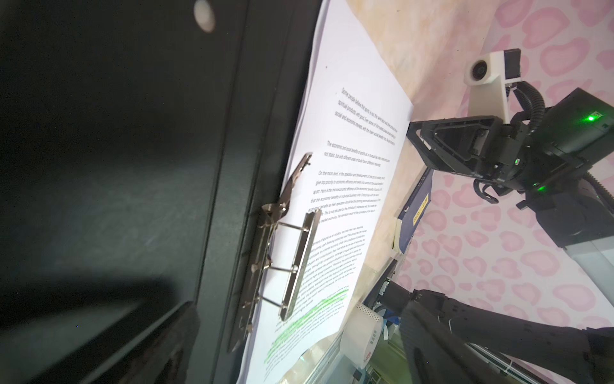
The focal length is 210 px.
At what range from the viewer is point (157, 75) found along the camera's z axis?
0.219 ft

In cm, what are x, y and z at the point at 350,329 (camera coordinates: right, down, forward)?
(9.7, 24.7, 41.4)

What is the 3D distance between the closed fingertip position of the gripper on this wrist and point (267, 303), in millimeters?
73

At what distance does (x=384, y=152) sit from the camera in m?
0.242

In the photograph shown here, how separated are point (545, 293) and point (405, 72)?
2.645ft

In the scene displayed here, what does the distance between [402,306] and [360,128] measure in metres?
0.489

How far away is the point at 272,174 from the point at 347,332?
1.340 ft

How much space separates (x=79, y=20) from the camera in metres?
0.052

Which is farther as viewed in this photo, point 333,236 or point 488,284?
point 488,284

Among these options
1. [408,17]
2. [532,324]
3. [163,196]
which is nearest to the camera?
[163,196]

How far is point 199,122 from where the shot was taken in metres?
0.081

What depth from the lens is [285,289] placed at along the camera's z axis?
0.552 ft

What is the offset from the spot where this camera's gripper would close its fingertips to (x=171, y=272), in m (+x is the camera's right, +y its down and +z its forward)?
(-0.055, -0.018, 0.000)

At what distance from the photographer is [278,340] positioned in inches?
7.77

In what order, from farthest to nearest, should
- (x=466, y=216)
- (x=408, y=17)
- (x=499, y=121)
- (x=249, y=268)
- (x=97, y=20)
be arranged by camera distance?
(x=466, y=216) → (x=499, y=121) → (x=408, y=17) → (x=249, y=268) → (x=97, y=20)

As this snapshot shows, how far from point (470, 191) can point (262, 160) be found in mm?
772

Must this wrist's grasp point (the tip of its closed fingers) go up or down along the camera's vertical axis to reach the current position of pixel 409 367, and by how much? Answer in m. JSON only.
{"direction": "down", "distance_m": 0.017}

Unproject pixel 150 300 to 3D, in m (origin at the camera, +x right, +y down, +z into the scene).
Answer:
(-0.063, 0.043, 0.091)

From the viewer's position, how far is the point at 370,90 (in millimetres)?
170

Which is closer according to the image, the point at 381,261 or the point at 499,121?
the point at 499,121

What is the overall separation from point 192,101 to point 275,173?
5.5 cm

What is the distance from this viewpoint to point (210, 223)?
0.101m

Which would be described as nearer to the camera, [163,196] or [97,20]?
[97,20]

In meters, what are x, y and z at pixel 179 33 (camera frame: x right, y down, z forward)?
(-0.038, -0.046, 0.067)

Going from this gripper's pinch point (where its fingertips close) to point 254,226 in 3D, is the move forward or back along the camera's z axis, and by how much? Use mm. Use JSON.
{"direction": "forward", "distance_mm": 30}

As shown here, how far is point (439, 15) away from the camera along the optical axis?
0.771ft

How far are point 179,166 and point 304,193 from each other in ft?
0.266
